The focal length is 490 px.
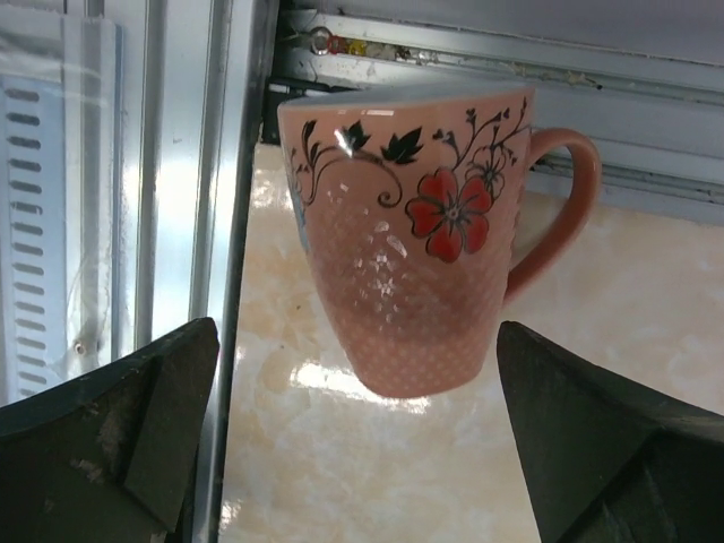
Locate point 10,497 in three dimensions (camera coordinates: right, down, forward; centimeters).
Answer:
(-4.5, 2.9, 6.1)

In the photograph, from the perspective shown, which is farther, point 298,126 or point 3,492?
point 298,126

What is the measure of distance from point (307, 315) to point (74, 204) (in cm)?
12.8

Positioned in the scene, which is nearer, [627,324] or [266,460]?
[627,324]

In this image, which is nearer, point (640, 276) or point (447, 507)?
point (640, 276)

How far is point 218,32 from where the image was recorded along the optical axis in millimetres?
206

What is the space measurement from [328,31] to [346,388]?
0.553 ft

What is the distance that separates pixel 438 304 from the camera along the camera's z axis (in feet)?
0.489

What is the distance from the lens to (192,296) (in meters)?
0.243

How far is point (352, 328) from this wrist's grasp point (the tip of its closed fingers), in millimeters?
14

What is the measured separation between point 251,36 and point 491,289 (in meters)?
0.145

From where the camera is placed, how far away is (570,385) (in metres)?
0.098

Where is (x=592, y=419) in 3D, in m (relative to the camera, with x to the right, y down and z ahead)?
(0.042, 0.027, 0.090)

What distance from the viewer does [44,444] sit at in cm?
6.7

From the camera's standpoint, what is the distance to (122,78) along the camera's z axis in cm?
21.7

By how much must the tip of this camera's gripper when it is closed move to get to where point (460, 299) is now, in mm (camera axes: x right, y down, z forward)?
(33, -11, 1)

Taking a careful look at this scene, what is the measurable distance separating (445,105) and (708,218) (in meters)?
0.139

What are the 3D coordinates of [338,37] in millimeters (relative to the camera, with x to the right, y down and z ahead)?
(-11, -106, 221)

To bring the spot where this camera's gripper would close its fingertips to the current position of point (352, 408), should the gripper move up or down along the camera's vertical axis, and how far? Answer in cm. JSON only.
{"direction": "down", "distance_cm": 4.9}

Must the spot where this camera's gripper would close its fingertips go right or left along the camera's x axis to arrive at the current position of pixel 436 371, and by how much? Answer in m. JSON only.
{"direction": "right", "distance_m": 0.027}

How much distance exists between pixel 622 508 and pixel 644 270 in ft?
0.490

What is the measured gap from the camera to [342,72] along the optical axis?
8.77 inches

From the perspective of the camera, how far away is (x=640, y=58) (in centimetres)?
20.4

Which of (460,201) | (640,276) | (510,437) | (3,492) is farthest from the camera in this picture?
(510,437)

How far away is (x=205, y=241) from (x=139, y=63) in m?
0.084

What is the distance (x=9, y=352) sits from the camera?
0.268 meters

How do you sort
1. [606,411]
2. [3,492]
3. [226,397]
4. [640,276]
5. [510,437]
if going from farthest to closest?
[226,397] → [510,437] → [640,276] → [606,411] → [3,492]
